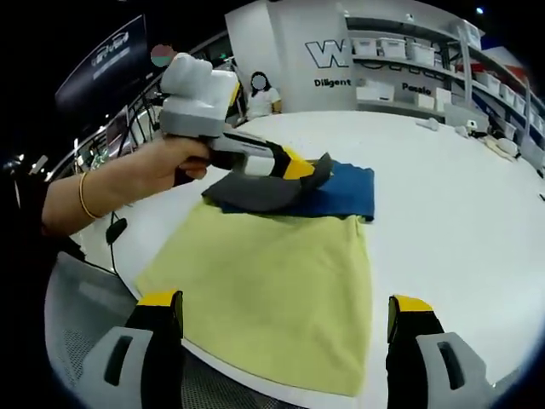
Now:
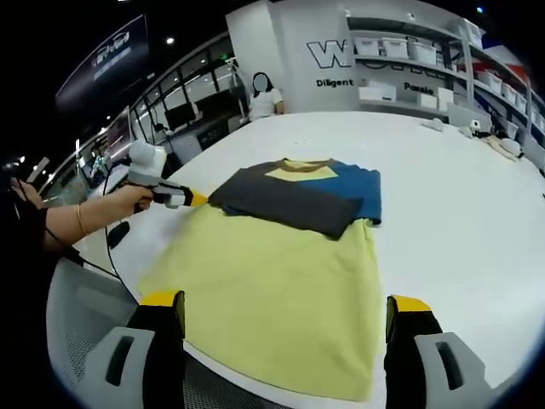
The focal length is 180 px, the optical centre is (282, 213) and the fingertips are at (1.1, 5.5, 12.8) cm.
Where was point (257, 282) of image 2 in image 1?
[251, 276]
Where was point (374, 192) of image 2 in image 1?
[367, 190]
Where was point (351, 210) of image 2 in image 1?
[343, 206]
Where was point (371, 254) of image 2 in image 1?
[363, 250]
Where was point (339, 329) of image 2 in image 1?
[330, 323]
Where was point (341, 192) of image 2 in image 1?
[334, 189]
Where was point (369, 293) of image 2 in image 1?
[360, 289]
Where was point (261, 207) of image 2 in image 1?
[255, 202]
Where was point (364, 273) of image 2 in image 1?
[355, 269]
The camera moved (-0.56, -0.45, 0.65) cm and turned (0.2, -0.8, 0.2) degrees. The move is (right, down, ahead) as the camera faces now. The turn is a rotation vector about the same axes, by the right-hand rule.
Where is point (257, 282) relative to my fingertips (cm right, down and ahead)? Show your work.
In image 1: (251, 276)
Lens distortion: small
Without the rotation = (251, 276) rotated by (-0.2, 0.8, -0.2) degrees = (254, 277)
Shift in y = 277 - 282 = -5 px, too small to triangulate
Depth ≈ 21.3 cm
Right of the camera ≈ -3.1 cm
Down from the camera ≈ 8.6 cm
From the fingertips = (right, down, depth) - fingertips = (-3.1, 8.6, 21.3) - (1.1, 5.5, 12.8) = (-4.2, 3.1, 8.5) cm
Is that point where the fingertips would close? no
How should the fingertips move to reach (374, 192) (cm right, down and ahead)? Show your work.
In image 1: (367, 190)
Lens distortion: small
Without the rotation = (367, 190) rotated by (-0.2, 0.8, -0.2) degrees = (370, 190)
Shift in x = 370 - 374 = -4 px, too small to triangulate
Depth ≈ 28.1 cm
Right of the camera ≈ 15.8 cm
Down from the camera ≈ -3.5 cm
From the fingertips = (right, down, depth) - fingertips = (15.8, -3.5, 28.1) - (1.1, 5.5, 12.8) = (14.7, -9.0, 15.3) cm
Is that point where the fingertips would close? no
